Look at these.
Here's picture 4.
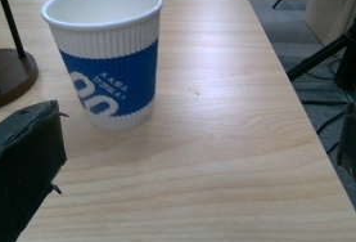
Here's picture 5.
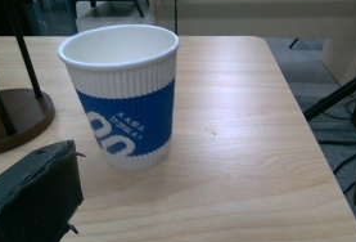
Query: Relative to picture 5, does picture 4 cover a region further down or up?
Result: down
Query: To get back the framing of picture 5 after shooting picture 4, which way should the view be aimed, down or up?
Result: up
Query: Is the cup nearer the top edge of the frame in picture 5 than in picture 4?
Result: no
